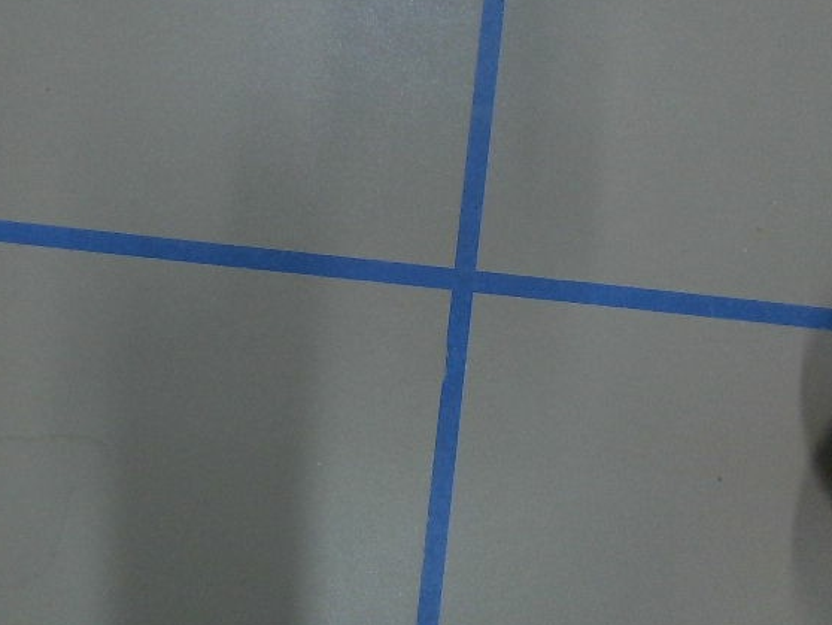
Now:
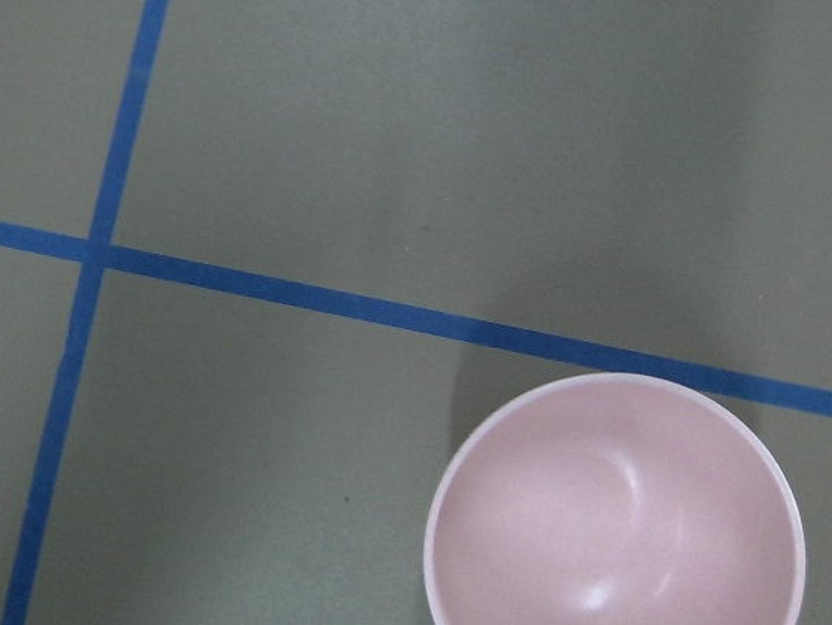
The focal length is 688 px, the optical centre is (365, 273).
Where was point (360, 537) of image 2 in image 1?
[732, 512]
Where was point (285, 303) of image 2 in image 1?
[642, 309]
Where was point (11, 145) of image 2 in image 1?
[374, 189]
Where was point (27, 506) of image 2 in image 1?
[423, 518]
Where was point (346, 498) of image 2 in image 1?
[716, 479]
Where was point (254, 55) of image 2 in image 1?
[590, 90]
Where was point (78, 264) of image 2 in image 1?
[448, 292]
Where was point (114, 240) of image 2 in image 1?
[479, 267]
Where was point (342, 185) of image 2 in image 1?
[682, 199]
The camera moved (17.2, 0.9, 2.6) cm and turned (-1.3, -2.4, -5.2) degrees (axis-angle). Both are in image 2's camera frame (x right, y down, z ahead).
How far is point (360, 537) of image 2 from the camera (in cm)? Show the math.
Match in image 1: (732, 512)
Lens distortion: small
Corrected for the turn = (732, 512) rotated by (1.3, 2.4, 5.2) degrees = (744, 534)
Disparity in x = 744 - 360 = 384 px
Pixels from centre = 744 - 365 = 379 px
Depth = (focal length * move right - pixels from centre * move ahead) / disparity = (688 * 17.2 - 379 * 2.6) / 384 = (11833.6 - 985.4) / 384 = 10848.2 / 384 = 28.3 cm
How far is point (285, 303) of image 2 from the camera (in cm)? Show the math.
Match in image 1: (642, 309)
Lens distortion: small
Corrected for the turn = (642, 309) rotated by (1.3, 2.4, 5.2) degrees = (672, 321)
Disparity in x = 672 - 285 = 387 px
Pixels from centre = 672 - 365 = 307 px
Depth = (focal length * move right - pixels from centre * move ahead) / disparity = (688 * 17.2 - 307 * 2.6) / 387 = (11833.6 - 798.2) / 387 = 11035.4 / 387 = 28.5 cm
